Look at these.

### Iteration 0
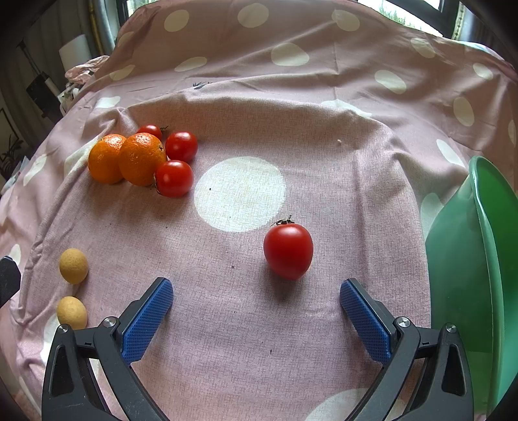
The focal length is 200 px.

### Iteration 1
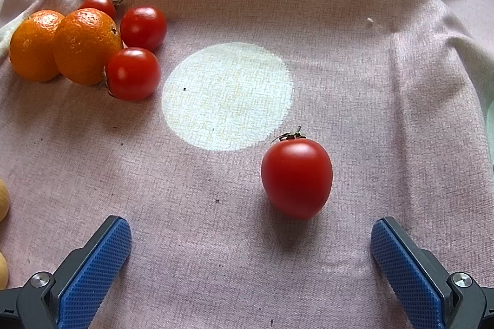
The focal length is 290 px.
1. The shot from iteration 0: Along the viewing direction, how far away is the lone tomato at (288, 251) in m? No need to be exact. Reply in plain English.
Its depth is about 0.10 m.
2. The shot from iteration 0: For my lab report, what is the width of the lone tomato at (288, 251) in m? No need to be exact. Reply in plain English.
I'd say 0.03 m.
